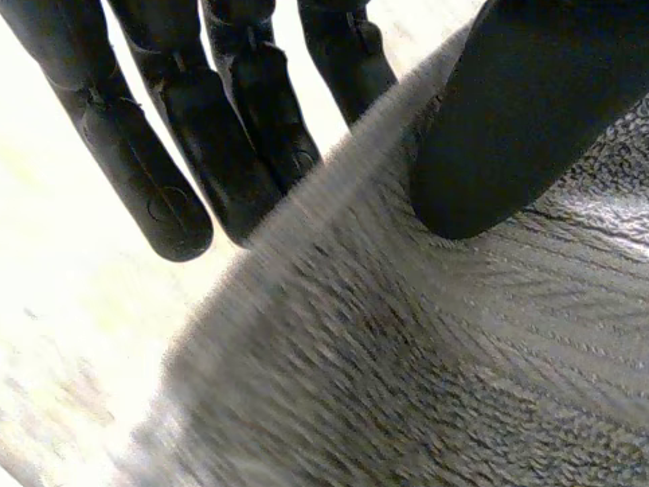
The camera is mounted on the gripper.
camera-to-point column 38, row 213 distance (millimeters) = 523
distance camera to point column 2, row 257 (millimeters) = 515
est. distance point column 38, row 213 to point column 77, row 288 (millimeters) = 85
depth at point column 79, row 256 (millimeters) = 530
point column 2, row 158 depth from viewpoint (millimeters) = 516
